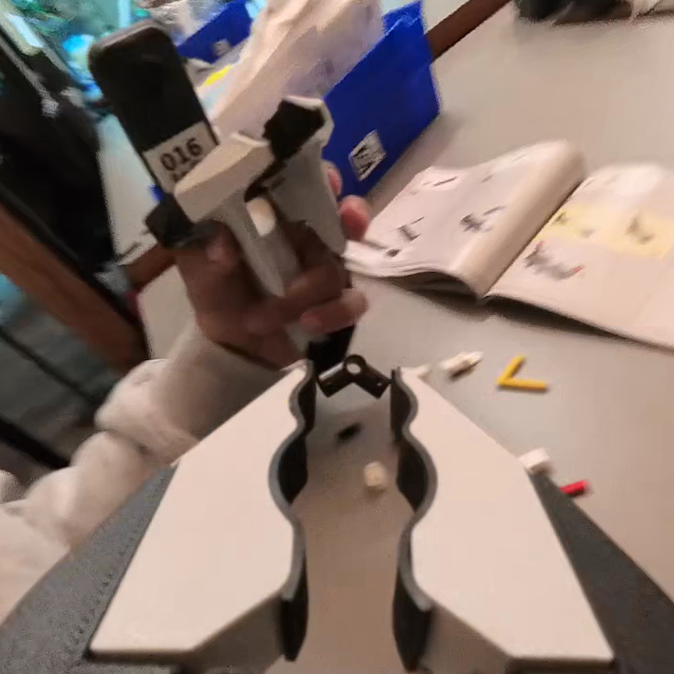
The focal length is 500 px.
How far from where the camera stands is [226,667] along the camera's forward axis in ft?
0.195

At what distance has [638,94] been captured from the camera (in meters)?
0.429

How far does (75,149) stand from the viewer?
206.6 centimetres

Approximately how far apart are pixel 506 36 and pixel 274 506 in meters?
0.741

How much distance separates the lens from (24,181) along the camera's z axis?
205.5 centimetres

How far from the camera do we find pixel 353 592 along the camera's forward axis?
0.770 ft

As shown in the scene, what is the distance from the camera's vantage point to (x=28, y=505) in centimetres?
34.0

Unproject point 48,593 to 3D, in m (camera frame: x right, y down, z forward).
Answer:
(-0.040, 0.037, 0.067)

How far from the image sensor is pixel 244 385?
0.310 metres

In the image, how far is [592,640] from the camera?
5.8cm

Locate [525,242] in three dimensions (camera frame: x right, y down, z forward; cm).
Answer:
(13.0, -5.9, 35.0)

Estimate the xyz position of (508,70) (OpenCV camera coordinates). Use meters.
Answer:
(0.191, -0.280, 0.595)

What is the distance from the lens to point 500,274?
34.2 cm
